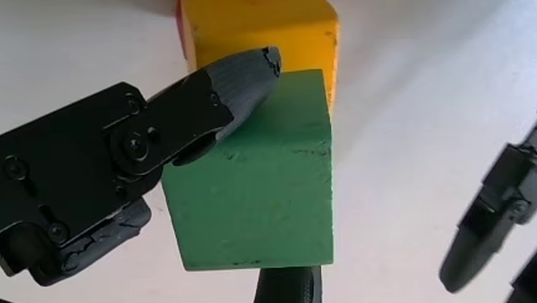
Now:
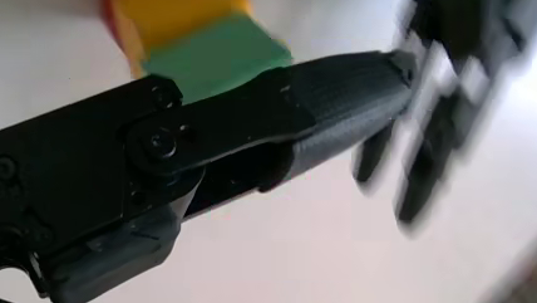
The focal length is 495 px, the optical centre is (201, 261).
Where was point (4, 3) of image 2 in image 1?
out of view
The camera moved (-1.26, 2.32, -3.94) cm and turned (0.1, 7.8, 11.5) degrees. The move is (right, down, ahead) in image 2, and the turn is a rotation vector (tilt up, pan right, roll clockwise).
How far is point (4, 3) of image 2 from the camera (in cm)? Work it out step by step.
Match in image 1: out of view, so can't triangulate
Depth by eye ≈ 24.8 cm
